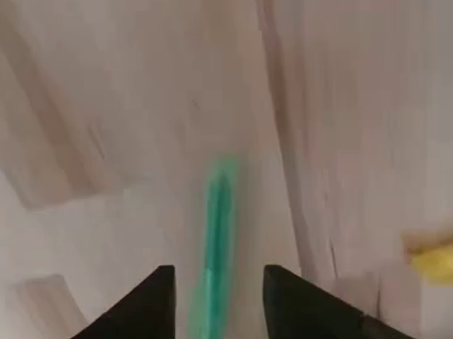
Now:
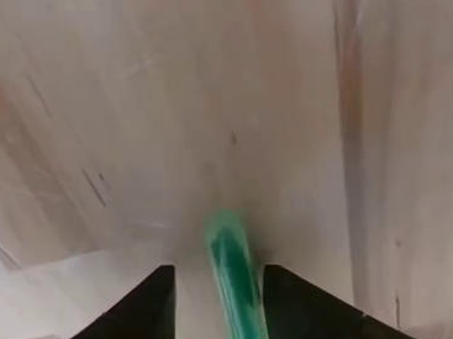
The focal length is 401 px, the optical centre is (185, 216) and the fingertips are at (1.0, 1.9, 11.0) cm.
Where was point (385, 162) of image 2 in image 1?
[308, 128]
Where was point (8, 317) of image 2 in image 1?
[22, 254]
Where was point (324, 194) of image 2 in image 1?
[265, 152]
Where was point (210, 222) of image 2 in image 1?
[183, 173]
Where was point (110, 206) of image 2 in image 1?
[108, 159]
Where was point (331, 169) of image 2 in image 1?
[269, 133]
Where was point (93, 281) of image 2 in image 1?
[93, 222]
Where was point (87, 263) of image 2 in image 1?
[88, 205]
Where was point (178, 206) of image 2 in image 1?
[159, 159]
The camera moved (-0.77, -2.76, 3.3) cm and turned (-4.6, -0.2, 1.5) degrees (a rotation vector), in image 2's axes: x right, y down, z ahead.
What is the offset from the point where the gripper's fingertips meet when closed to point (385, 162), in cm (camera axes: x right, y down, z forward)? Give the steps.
Same point in image 1: (308, 128)
Lens distortion: small
With the camera's turn undone = (308, 128) rotated by (4.6, 0.2, -1.5) degrees = (309, 90)
Disparity in x = 309 - 385 = -76 px
Pixels from centre = 309 - 185 = 124 px
Depth = (focal length * move right - pixels from centre * move ahead) / disparity = (401 * (-0.77) - 124 * 3.3) / (-76) = (-308.77 - 409.2) / (-76) = -717.97 / (-76) = 9.4 cm
Right of the camera = (x - centre x) * depth / focal length = (385 - 185) * 9.4 / 401 = 4.7 cm
Down from the camera = (y - centre y) * depth / focal length = (162 - 216) * 9.4 / 401 = -1.3 cm
Offset = (right, down, depth) - fingertips = (4.7, -1.3, 9.4) - (1.0, 1.9, 11.0) = (3.7, -3.2, -1.6) cm
If I closed now, would that point be between the fingertips? no
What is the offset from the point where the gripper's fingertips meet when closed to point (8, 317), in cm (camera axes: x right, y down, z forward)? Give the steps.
Same point in image 1: (22, 254)
Lens distortion: small
With the camera's turn undone = (22, 254) rotated by (4.6, 0.2, -1.5) degrees = (25, 226)
Disparity in y = 226 - 317 = -91 px
Pixels from centre = 226 - 216 = 10 px
Depth = (focal length * move down - pixels from centre * move ahead) / disparity = (401 * (-2.76) - 10 * 3.3) / (-91) = (-1106.76 - 33) / (-91) = -1139.76 / (-91) = 12.5 cm
Right of the camera = (x - centre x) * depth / focal length = (8 - 185) * 12.5 / 401 = -5.5 cm
Down from the camera = (y - centre y) * depth / focal length = (317 - 216) * 12.5 / 401 = 3.1 cm
Offset = (right, down, depth) - fingertips = (-5.5, 3.1, 12.5) - (1.0, 1.9, 11.0) = (-6.5, 1.2, 1.5) cm
If I closed now, would that point be between the fingertips? no
